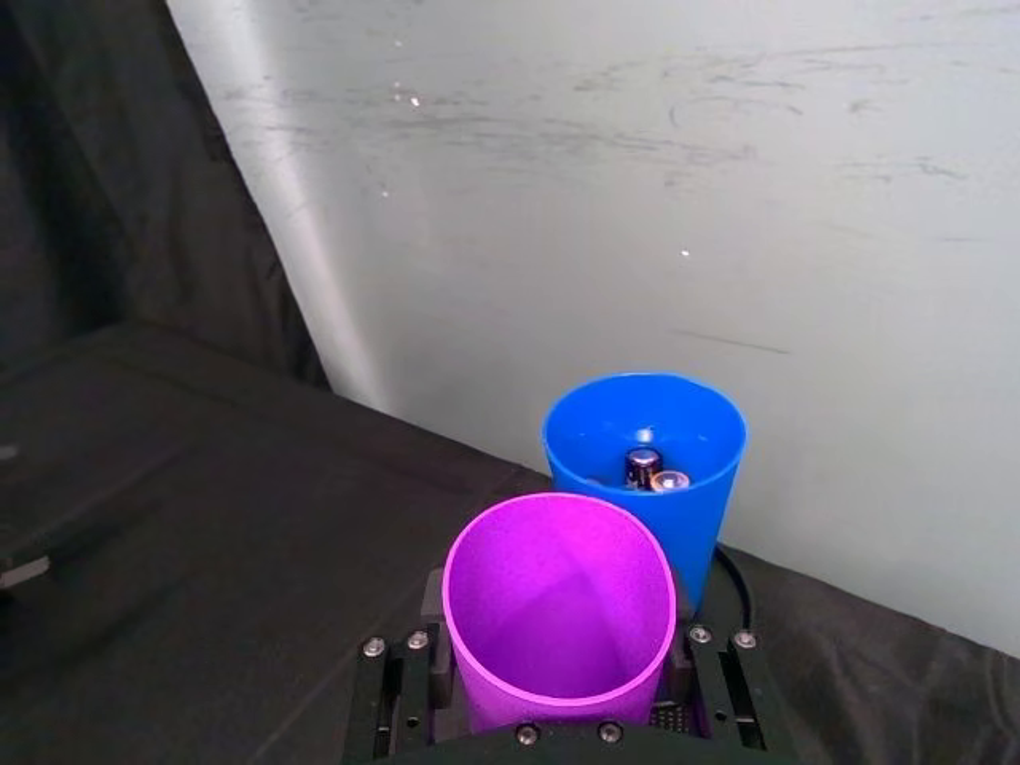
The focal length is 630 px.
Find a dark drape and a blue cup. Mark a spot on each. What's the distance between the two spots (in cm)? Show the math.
Dark drape: at (129, 215), depth ≈ 77.0 cm
Blue cup: at (614, 415), depth ≈ 23.5 cm
Offset across the image ≈ 55.3 cm
Depth offset = 77.0 - 23.5 = 53.5 cm
Distance = √(offset across the image² + depth offset²) = √(55.3² + 53.5²) = 76.9 cm
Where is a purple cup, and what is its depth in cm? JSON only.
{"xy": [558, 582], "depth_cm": 15.5}
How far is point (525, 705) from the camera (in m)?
0.106
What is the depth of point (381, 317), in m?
0.967
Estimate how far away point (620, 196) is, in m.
0.618
